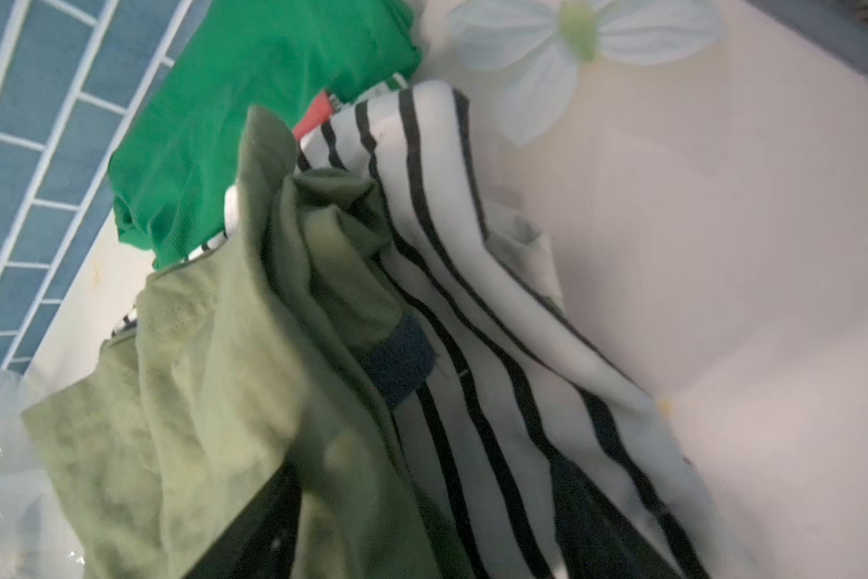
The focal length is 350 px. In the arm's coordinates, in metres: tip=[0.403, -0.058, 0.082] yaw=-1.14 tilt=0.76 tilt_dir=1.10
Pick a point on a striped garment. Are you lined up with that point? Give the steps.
Striped garment: pixel (529, 429)
Where the gripper would land if lowered straight down: (504, 413)
Offset right in the image ≈ 0.022 m
Offset up in the image ≈ 0.009 m (as if seen from straight overhead; perspective puts the point's pixel below the landing spot)
Image right, in the arm's axes = (cos(yaw), sin(yaw)) = (cos(-1.14), sin(-1.14)) = (0.418, -0.909)
Image up, in the arm's axes = (-sin(yaw), cos(yaw)) = (0.909, 0.418)
Move = offset right · image right + offset up · image up = 0.022 · (0.418, -0.909) + 0.009 · (0.909, 0.418) = (0.017, -0.016) m
Target = tip + move = (0.403, -0.058) + (0.017, -0.016) = (0.420, -0.074) m
Distance to move = √(0.017² + (-0.016)²) = 0.023 m
Lined up (within 0.02 m)? 0.023 ≥ 0.02, so no
